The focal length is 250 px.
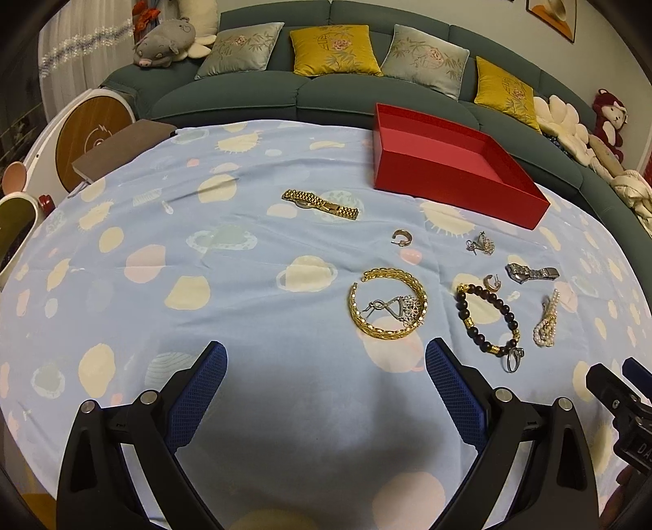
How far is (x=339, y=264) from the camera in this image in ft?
0.640

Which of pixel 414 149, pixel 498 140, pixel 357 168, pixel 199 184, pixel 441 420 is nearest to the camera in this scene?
pixel 441 420

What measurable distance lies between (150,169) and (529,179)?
1.821ft

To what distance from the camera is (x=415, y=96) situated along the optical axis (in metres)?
0.751

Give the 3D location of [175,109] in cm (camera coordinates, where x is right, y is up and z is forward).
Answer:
(-64.4, 69.5, 75.1)

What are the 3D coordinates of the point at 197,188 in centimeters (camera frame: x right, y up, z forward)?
(-14.5, 9.5, 24.5)

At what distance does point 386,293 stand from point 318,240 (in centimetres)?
7.2

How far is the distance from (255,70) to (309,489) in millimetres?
1383

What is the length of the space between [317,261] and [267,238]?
0.048 meters

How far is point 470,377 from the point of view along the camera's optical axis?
77 mm

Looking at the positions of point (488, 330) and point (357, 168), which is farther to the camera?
point (357, 168)

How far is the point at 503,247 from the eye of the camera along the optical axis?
0.226 metres

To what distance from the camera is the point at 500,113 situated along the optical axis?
0.809 meters

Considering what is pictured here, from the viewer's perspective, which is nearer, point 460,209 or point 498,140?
point 460,209

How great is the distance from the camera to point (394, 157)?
0.759 ft

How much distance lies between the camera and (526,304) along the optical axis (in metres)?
0.182

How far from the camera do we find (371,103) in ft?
2.386

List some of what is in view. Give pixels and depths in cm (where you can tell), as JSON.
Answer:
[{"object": "small silver brooch", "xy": [481, 244], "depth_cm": 22.4}, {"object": "green sofa", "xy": [334, 94], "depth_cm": 73.2}, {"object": "silver watch", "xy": [530, 273], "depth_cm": 20.6}, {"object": "pearl bracelet", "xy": [547, 320]}, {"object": "tabletop", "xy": [245, 253], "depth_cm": 19.3}, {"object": "gold bangle", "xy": [387, 304]}]
